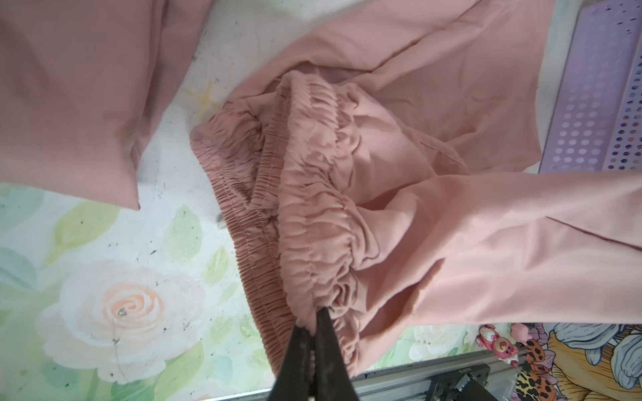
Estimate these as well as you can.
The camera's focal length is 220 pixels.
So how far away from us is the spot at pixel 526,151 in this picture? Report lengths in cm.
Estimated at 36.7 centimetres.
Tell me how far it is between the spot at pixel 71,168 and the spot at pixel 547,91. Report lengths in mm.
About 650 millimetres, straight-line.
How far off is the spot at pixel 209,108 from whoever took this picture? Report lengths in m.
0.188 metres or so.
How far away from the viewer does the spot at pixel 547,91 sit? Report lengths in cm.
About 40.8 centimetres from the camera.
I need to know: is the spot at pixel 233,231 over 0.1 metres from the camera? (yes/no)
yes
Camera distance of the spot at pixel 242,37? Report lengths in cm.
It's 18.9 centimetres away.
